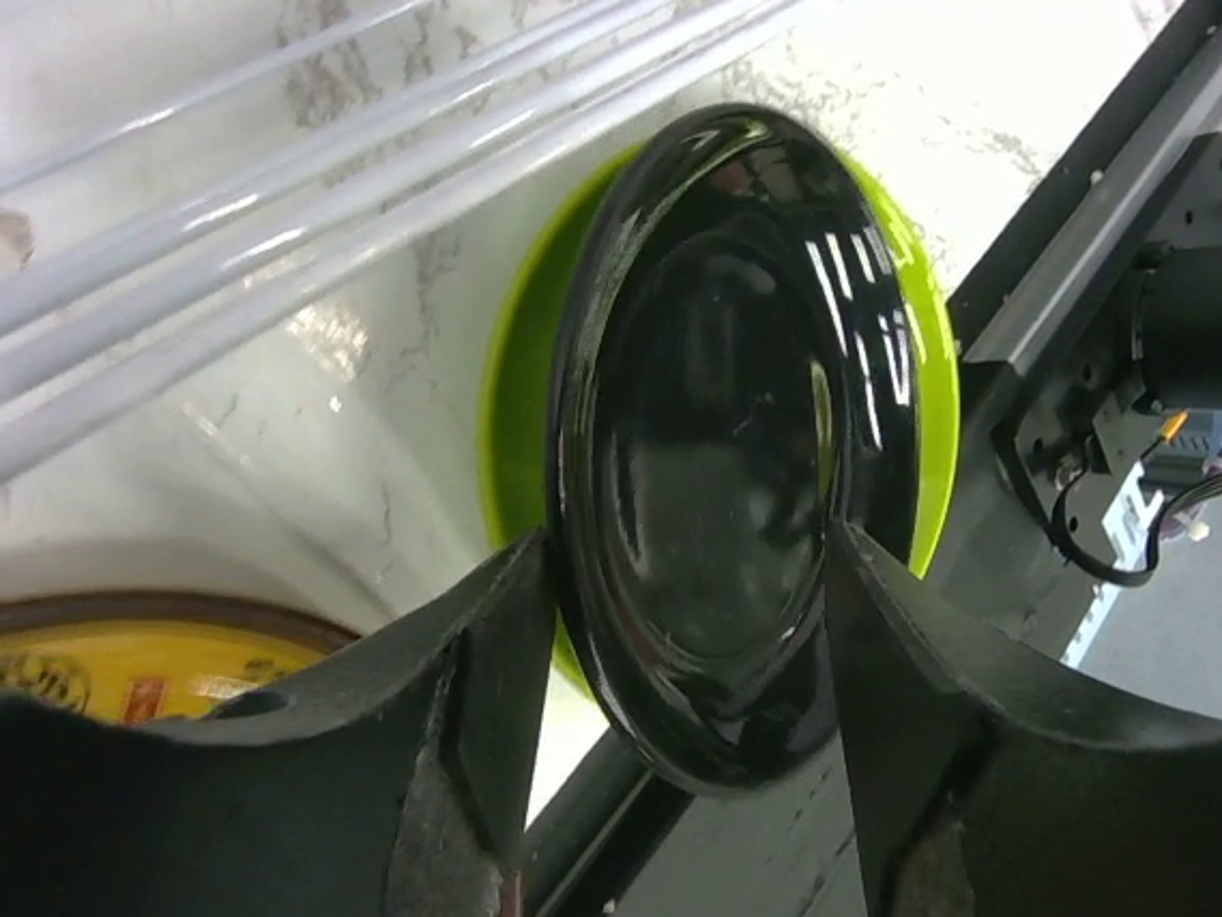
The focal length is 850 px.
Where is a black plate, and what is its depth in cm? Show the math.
Position in the image: (733, 394)
Edges: (732, 106), (732, 789)
Size in the image = 789 − 106 = 683 px
Physical size ≈ 13.9 cm
Depth = focal length × physical size ÷ size in the image = 850 × 13.9 ÷ 683 = 17.3 cm
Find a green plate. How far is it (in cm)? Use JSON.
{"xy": [527, 325], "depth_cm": 18.1}
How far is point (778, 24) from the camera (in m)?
0.223
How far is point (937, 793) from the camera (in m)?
0.078
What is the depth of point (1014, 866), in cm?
6.2
